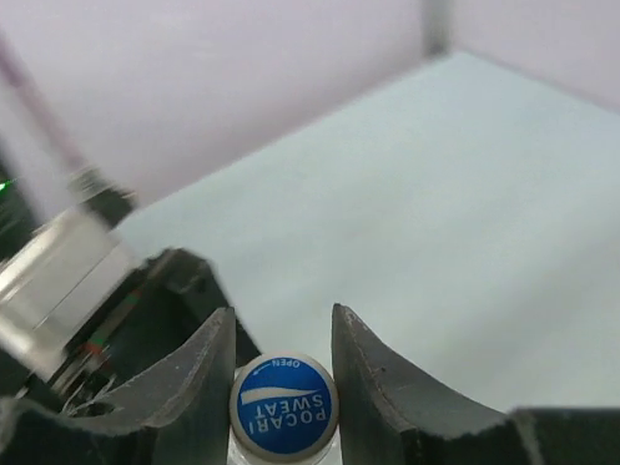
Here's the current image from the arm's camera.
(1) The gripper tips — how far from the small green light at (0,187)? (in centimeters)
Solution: My estimate: 15.1 cm.
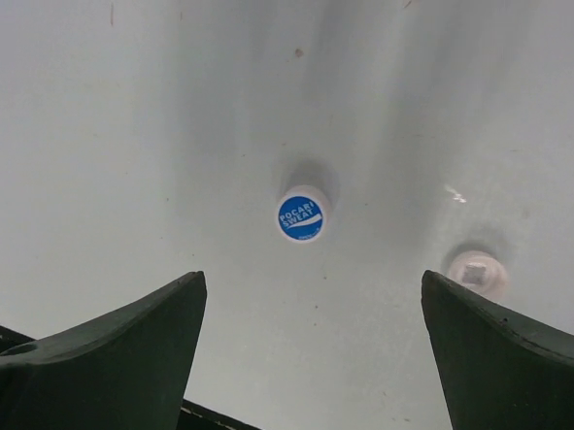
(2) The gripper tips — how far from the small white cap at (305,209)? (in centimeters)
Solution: My estimate: 6.1 cm.
